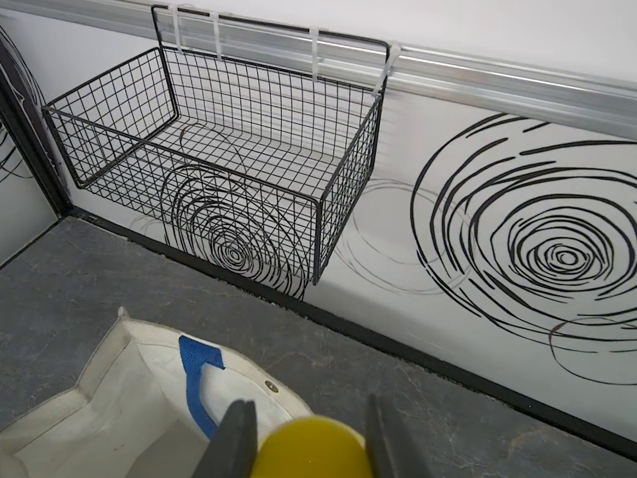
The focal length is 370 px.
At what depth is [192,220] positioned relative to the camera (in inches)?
26.99

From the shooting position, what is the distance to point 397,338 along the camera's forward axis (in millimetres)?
640

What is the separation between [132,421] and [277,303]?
0.999 ft

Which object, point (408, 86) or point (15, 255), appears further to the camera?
point (15, 255)

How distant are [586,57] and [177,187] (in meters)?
0.592

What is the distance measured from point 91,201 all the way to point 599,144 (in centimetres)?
86.0

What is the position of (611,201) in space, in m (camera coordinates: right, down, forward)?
(0.277, -0.034, 0.360)

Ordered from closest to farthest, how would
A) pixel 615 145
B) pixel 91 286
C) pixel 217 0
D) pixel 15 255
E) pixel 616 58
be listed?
pixel 616 58 < pixel 615 145 < pixel 217 0 < pixel 91 286 < pixel 15 255

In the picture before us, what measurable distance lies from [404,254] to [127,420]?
373mm

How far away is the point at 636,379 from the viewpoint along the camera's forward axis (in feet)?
1.581

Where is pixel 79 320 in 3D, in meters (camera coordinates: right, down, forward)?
(-0.396, 0.122, 0.619)

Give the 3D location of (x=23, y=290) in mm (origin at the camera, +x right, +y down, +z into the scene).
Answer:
(-520, 82, 651)

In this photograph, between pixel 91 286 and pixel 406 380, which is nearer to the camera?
pixel 406 380

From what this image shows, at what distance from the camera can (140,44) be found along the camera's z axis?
1.534ft

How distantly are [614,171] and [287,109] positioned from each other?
319mm

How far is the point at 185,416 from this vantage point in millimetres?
462

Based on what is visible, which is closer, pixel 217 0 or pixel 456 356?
pixel 217 0

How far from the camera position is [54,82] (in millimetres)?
606

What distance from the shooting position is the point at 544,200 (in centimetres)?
38.8

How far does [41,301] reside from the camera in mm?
639

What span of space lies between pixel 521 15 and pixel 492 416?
0.476 meters

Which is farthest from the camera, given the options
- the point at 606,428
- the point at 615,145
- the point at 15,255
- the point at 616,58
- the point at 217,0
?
the point at 15,255

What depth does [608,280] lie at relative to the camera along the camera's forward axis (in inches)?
16.35
